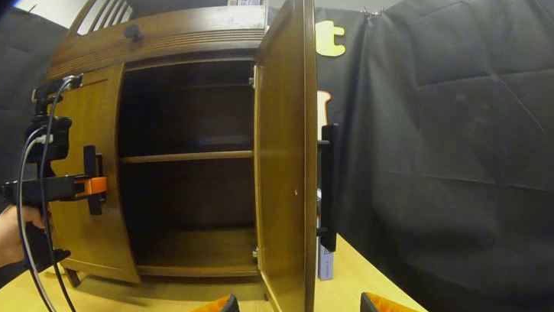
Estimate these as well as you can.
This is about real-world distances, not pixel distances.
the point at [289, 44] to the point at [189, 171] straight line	0.55m.
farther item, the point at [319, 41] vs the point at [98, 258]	The point at [319, 41].
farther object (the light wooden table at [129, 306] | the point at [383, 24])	The point at [383, 24].
